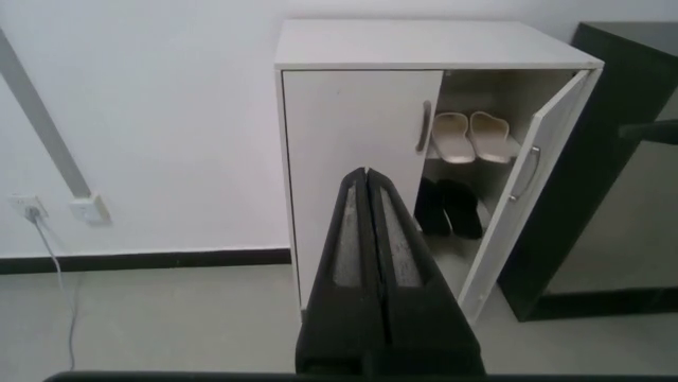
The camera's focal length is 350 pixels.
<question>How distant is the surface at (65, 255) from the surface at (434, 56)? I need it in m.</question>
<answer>Just about 1.193 metres.</answer>
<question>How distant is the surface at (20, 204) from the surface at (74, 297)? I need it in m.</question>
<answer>Just about 0.316 metres.</answer>
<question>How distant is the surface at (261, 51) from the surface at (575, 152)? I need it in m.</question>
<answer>Just about 0.720 metres.</answer>
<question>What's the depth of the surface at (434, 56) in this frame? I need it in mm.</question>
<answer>Its depth is about 514 millimetres.</answer>
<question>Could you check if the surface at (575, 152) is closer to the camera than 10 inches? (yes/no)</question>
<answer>No</answer>
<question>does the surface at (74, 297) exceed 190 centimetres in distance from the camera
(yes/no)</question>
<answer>No</answer>
